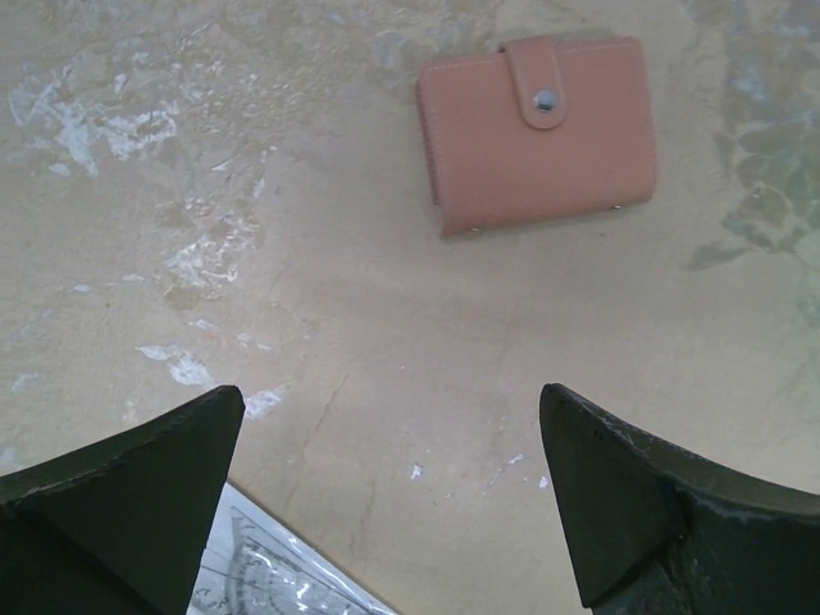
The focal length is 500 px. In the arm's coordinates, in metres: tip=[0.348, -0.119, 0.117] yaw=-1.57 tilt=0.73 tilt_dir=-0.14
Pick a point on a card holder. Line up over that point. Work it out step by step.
Card holder: at (538, 128)
Going straight down, the gripper lands at: (371, 339)
Gap right in the image ~ 0.073 m
Gap up in the image ~ 0.097 m
Image right, in the arm's axes = (cos(yaw), sin(yaw)) = (cos(-1.57), sin(-1.57)) = (0.001, -1.000)
Image up, in the arm's axes = (-sin(yaw), cos(yaw)) = (1.000, 0.001)
Move = gap right * image right + gap up * image up = 0.073 * (0.001, -1.000) + 0.097 * (1.000, 0.001) = (0.097, -0.073) m
Goal = tip + move = (0.348, -0.119) + (0.097, -0.073) = (0.445, -0.192) m
Distance to move = sqrt(0.097**2 + (-0.073)**2) = 0.121 m
Lined up to begin with (within 0.02 m)? 0.121 >= 0.02, so no
